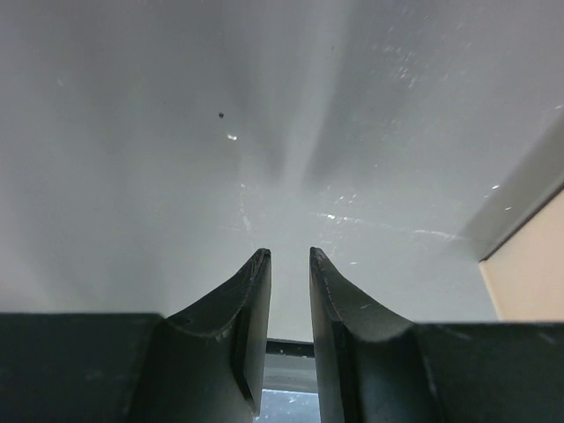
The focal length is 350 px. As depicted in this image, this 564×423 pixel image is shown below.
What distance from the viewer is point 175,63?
0.12 meters

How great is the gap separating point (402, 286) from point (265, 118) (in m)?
0.17

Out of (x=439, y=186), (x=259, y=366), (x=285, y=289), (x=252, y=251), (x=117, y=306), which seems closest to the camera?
(x=259, y=366)

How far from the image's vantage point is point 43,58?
12.4 centimetres

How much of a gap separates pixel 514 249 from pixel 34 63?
245 millimetres

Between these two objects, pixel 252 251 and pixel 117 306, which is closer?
pixel 252 251

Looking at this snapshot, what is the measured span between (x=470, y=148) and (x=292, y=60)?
0.288ft

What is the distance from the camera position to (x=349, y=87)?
13.1 cm

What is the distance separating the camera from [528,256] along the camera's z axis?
183mm

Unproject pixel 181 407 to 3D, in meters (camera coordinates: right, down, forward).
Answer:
(-0.013, 0.024, 0.041)

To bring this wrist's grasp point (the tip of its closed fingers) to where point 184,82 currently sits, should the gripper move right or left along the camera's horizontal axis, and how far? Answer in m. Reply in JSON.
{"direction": "left", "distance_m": 0.040}

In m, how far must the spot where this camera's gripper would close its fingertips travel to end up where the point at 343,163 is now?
0.05

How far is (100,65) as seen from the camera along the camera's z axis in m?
0.13

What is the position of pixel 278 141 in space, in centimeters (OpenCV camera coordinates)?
(-0.3, -3.1, 15.1)

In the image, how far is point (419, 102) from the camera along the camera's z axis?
135 mm

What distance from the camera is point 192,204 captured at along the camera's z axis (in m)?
0.18

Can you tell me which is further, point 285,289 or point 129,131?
point 285,289

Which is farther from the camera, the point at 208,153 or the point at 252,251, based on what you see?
the point at 252,251

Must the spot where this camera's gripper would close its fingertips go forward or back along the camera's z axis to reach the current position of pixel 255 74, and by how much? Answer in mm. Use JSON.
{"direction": "back", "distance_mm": 22}

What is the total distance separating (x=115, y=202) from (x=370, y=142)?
13.5cm

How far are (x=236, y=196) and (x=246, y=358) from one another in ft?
0.38

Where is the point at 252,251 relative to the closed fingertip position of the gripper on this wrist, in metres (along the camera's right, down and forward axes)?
(-0.022, 0.006, 0.067)

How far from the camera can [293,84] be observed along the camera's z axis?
0.426ft

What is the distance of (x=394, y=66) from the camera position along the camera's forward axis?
0.12 metres

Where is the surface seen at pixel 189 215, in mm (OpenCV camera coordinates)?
(-54, 2, 191)

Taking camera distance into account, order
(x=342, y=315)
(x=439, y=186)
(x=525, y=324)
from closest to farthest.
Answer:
(x=525, y=324)
(x=342, y=315)
(x=439, y=186)

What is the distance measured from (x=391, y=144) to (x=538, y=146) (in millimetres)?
65
